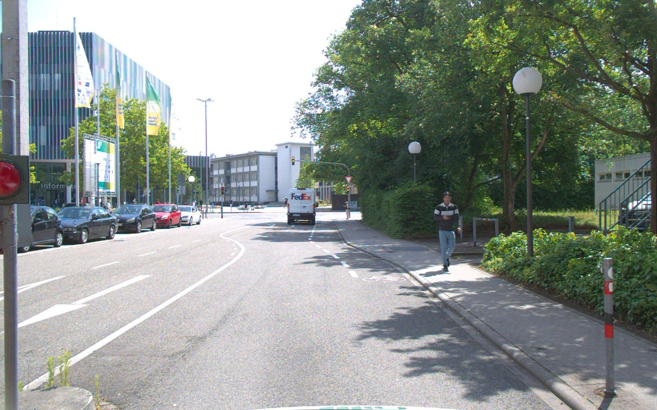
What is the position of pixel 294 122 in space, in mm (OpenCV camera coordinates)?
(-3230, -6195, 45278)

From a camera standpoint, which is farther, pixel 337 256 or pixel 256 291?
pixel 337 256

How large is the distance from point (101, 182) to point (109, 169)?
157cm

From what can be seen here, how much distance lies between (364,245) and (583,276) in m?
11.9

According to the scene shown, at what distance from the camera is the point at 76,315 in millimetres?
7468

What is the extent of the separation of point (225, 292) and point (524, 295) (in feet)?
16.2

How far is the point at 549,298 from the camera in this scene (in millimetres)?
8581

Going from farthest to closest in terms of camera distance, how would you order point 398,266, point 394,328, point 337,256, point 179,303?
point 337,256
point 398,266
point 179,303
point 394,328

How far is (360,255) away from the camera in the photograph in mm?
16393

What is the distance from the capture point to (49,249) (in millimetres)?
19449

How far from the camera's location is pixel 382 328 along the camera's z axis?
22.8 feet

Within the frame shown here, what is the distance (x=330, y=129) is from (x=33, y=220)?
38885 mm

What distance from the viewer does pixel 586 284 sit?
25.5 feet

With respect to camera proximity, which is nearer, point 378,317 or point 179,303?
point 378,317

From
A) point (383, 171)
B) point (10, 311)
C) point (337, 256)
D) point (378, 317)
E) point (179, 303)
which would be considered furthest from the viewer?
point (383, 171)

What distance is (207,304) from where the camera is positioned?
8.40 metres

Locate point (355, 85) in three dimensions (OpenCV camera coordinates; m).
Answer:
(1.52, -7.85, 39.29)

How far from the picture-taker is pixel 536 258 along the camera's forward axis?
10.7 meters

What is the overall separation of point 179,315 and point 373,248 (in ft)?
37.2

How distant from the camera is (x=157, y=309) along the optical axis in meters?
7.93

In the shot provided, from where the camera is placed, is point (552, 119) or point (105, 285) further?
point (552, 119)

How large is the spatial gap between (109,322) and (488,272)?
7.77m

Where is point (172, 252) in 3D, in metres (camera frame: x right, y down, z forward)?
(-5.08, 1.53, 17.44)
